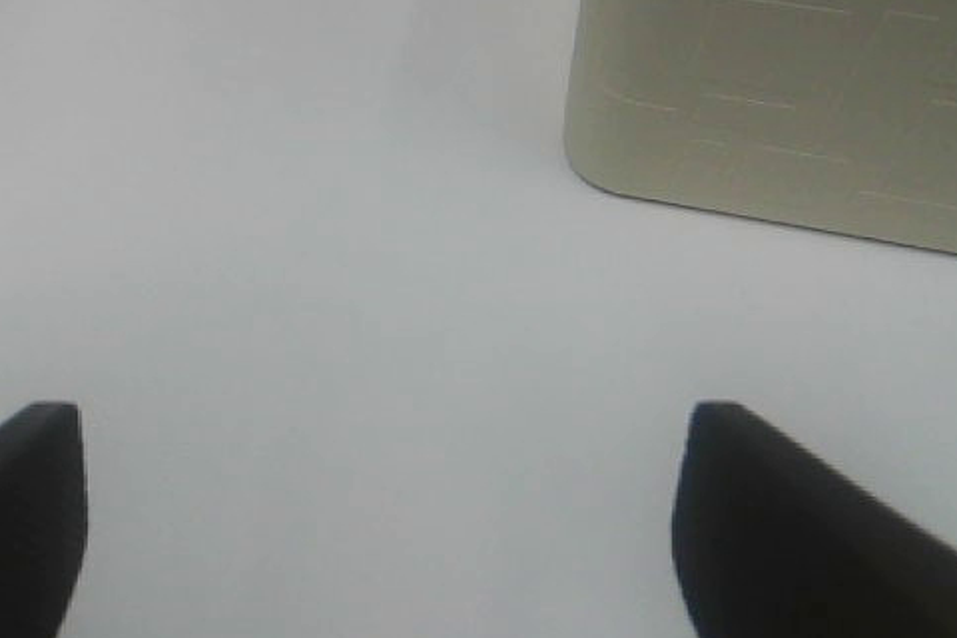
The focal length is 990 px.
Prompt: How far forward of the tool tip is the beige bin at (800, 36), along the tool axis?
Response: Roughly 271mm ahead of the tips.

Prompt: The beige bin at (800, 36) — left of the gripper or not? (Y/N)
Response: N.

